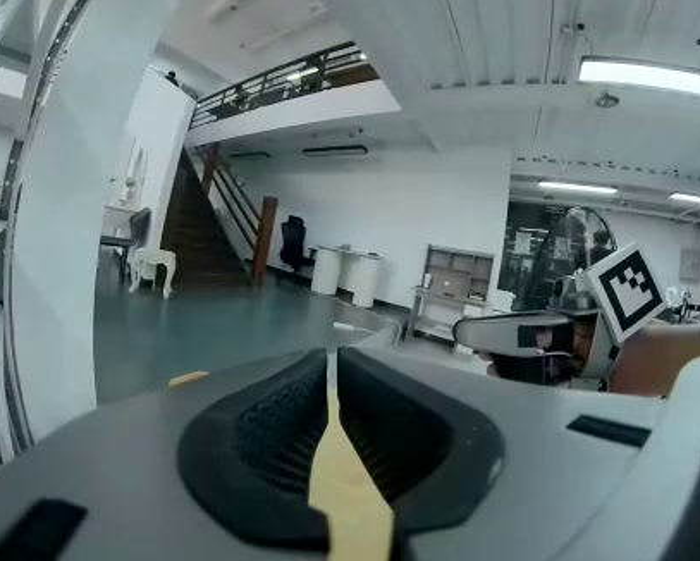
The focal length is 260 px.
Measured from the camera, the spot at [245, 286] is eleven feet away.
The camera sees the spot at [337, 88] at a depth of nine feet.
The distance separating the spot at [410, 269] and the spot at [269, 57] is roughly twenty feet.
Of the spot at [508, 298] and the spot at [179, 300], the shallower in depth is the spot at [179, 300].
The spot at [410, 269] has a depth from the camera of twelve feet.
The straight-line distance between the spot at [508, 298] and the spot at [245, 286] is twelve feet.
